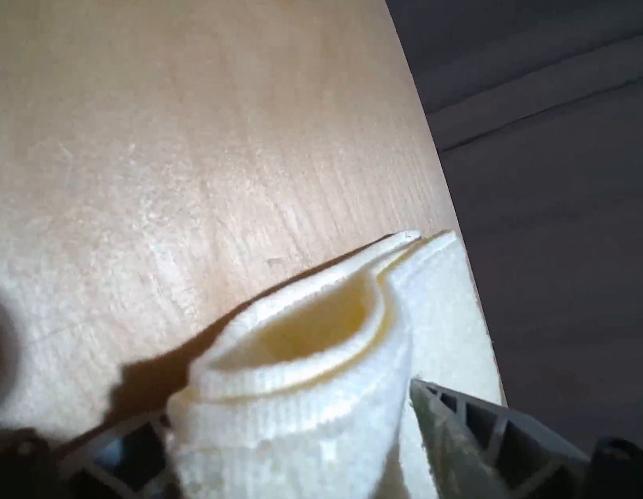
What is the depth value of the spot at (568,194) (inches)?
26.8 in or so.
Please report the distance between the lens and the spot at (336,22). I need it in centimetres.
Close to 20.1 cm.
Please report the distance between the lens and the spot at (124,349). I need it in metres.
Around 0.086 m.
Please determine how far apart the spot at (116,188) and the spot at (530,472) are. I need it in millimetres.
Looks like 115 mm.
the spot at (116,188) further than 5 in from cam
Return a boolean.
false
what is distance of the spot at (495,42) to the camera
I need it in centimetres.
Roughly 68.4 cm.
